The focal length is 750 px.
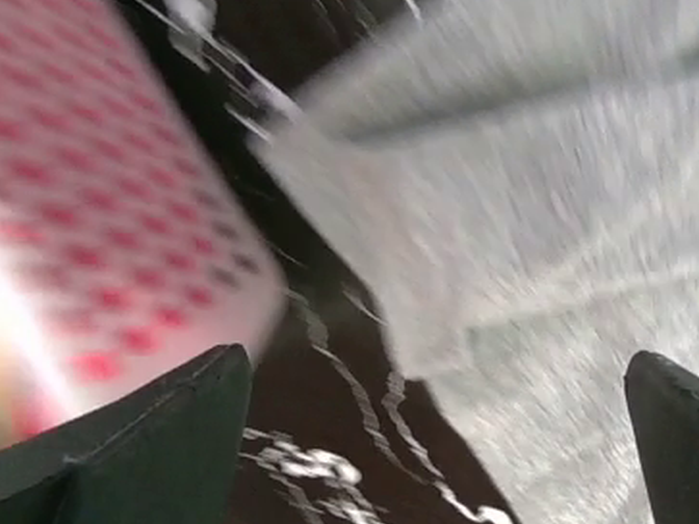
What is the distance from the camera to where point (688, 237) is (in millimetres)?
173

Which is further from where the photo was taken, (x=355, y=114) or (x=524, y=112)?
(x=355, y=114)

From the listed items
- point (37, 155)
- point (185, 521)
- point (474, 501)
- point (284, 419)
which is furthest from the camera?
point (284, 419)

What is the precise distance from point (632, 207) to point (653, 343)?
0.038 meters

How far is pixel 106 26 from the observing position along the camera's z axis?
0.219 metres

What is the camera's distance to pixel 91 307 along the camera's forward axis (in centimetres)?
16.5

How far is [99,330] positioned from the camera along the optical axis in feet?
0.540

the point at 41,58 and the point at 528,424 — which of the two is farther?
the point at 528,424

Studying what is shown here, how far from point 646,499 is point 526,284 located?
0.075 m

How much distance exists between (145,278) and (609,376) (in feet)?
0.404

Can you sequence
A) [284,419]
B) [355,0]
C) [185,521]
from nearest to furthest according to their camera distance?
[185,521]
[355,0]
[284,419]

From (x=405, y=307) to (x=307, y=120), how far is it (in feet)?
0.203

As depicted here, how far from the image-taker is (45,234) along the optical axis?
16.3 cm

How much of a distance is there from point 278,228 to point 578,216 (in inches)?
3.78

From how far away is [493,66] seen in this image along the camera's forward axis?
18.2 centimetres

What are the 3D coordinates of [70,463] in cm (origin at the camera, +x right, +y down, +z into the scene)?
(-3.2, 2.3, 8.9)

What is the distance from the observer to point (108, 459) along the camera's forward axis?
9.2 cm

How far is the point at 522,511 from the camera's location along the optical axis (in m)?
0.236

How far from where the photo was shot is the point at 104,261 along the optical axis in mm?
175

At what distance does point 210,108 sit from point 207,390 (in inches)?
5.03

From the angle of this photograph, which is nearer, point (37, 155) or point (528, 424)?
point (37, 155)

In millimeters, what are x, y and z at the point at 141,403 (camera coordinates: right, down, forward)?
(-30, 20, 112)

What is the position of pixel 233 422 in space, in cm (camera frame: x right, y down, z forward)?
(-2.1, 3.0, 14.3)
